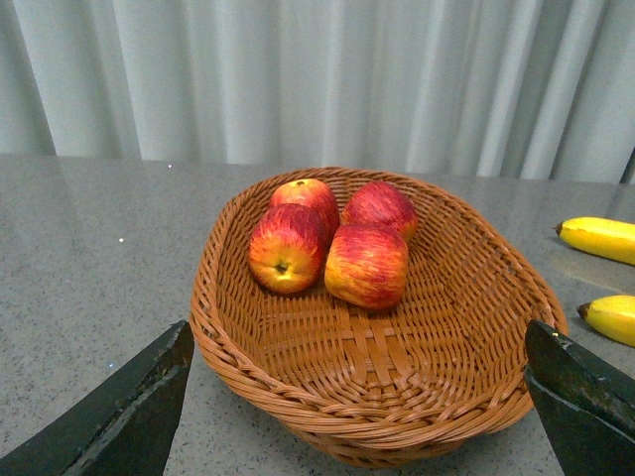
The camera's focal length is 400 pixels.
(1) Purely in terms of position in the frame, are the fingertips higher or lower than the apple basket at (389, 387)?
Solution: higher
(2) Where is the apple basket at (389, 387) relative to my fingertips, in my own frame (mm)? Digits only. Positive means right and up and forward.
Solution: 38, -139, 98
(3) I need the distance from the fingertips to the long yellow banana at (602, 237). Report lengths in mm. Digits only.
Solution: 443
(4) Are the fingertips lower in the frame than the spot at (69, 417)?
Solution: no
